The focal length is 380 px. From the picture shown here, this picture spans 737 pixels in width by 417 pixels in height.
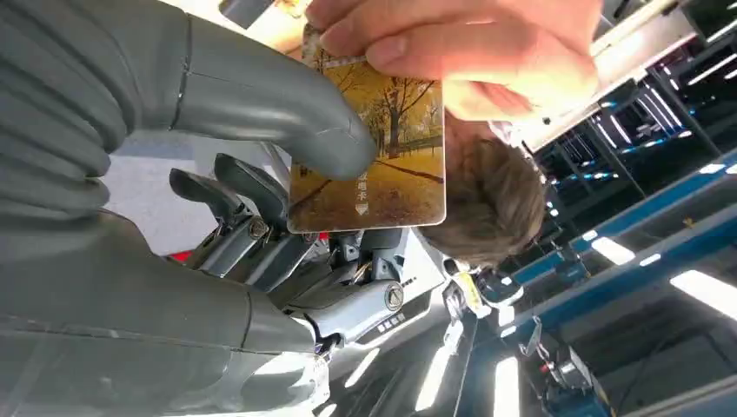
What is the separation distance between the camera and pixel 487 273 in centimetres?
204.3

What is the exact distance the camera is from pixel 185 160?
2.18m

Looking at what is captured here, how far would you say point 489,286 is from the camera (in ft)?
6.80

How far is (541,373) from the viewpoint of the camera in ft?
6.69

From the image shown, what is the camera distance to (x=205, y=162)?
1486 millimetres

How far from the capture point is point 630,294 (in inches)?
125.63

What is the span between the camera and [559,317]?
3.37m

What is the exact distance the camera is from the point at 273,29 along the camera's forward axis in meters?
0.58

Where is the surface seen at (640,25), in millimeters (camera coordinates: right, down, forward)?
(1601, -1099, 2199)

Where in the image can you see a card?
(381, 165)
